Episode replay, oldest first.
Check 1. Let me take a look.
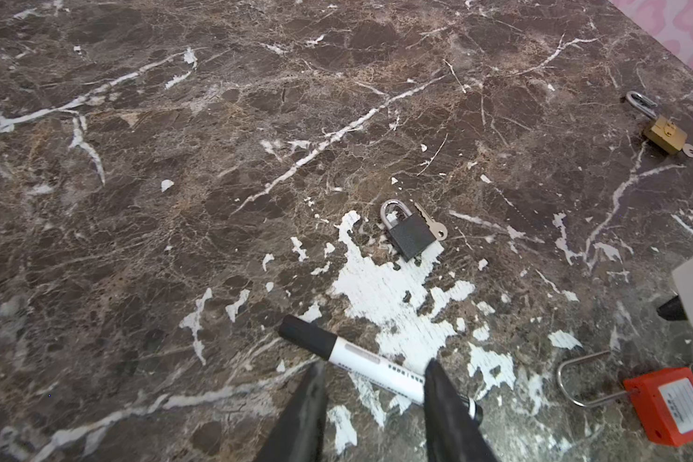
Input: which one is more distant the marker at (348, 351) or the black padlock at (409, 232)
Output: The black padlock.
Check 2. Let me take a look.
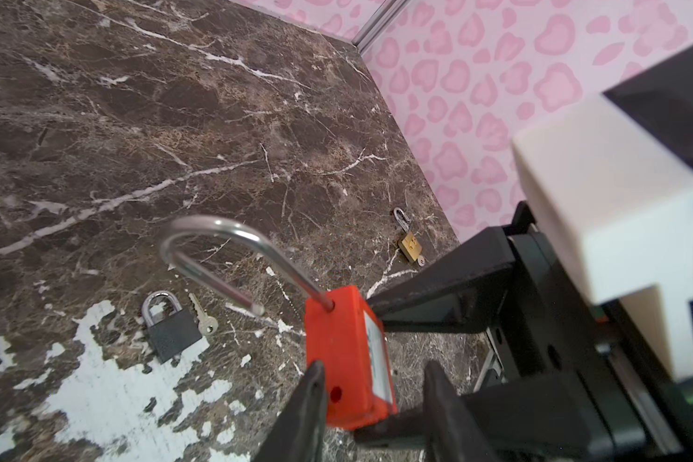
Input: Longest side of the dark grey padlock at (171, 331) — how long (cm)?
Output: 5.1 centimeters.
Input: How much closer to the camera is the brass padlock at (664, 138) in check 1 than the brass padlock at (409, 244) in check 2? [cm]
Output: 16.1 centimeters.
